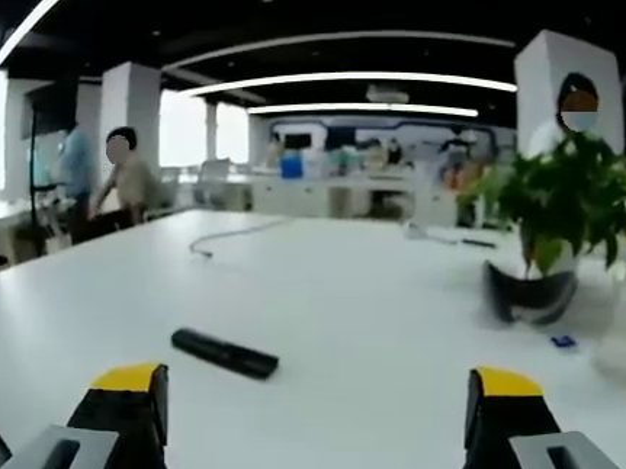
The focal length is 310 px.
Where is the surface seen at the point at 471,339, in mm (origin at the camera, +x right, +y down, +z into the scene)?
(226, 152, 382)

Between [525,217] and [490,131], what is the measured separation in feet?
16.028

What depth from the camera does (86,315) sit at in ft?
1.297

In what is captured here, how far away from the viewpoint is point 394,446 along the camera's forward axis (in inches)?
8.69

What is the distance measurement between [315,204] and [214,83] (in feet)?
10.494

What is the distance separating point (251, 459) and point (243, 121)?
5057 millimetres

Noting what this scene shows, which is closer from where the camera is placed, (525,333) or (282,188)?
(525,333)

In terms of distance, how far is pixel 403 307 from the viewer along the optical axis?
0.489 meters

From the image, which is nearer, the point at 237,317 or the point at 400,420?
the point at 400,420

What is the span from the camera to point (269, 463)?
0.669 ft

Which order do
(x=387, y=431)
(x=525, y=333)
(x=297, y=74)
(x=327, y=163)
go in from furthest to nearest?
1. (x=297, y=74)
2. (x=327, y=163)
3. (x=525, y=333)
4. (x=387, y=431)

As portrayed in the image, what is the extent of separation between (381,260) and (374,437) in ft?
1.687

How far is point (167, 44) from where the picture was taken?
2896 mm

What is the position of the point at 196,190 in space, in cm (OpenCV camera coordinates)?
(-113.1, -41.7, 282.3)

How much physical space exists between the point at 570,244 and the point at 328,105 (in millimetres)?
4782

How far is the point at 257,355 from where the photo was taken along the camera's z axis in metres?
0.345

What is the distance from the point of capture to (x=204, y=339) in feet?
1.205

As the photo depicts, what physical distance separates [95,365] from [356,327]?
36.7 centimetres

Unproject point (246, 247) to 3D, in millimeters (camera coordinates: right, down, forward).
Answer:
(-178, 36, 807)

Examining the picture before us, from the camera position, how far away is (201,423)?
0.792 ft

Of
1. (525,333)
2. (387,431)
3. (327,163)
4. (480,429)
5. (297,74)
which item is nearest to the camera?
(480,429)

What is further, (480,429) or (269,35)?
(269,35)

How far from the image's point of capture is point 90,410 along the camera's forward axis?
0.063 m
